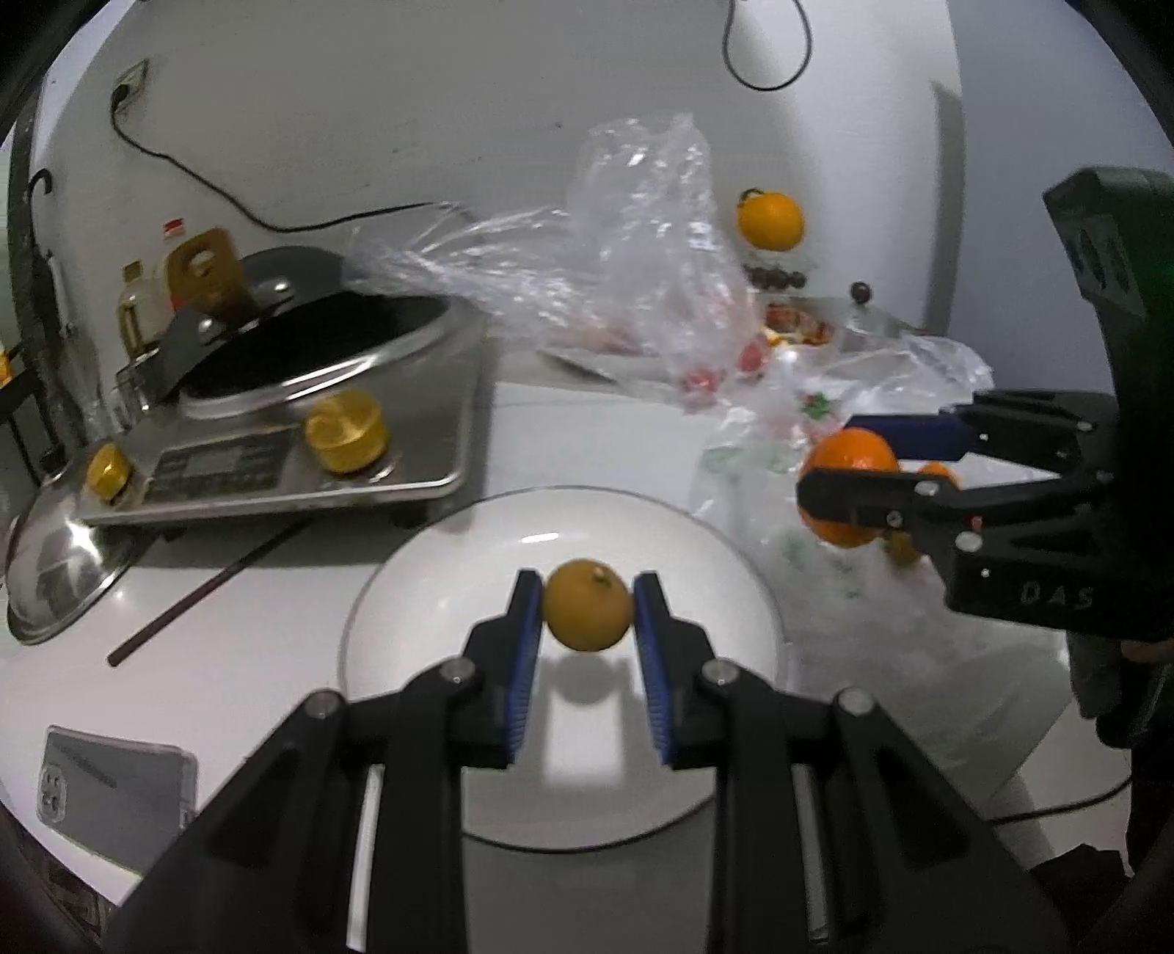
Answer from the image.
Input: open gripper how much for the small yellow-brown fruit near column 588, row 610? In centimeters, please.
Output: About 2 cm, judging by the image.
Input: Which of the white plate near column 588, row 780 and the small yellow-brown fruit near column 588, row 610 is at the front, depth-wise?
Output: The small yellow-brown fruit is nearer the lens.
